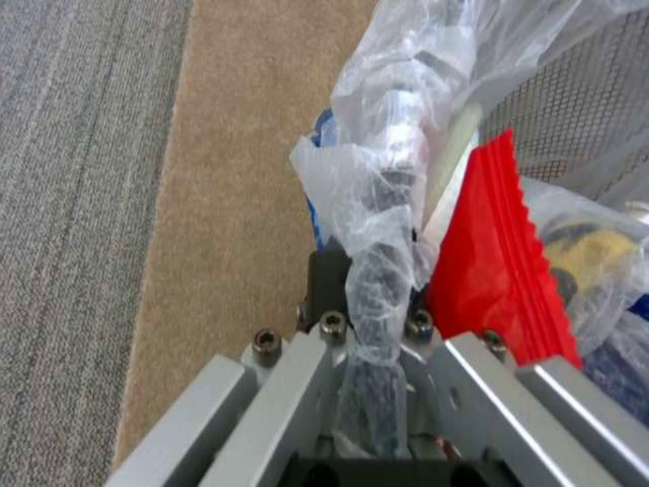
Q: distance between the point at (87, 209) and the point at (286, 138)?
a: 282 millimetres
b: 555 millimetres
a
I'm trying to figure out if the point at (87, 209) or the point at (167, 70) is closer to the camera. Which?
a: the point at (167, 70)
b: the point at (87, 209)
b
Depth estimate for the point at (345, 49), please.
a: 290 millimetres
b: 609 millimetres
b
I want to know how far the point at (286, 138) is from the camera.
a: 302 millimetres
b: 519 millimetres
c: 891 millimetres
b
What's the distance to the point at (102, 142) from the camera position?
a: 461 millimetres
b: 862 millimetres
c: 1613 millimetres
a
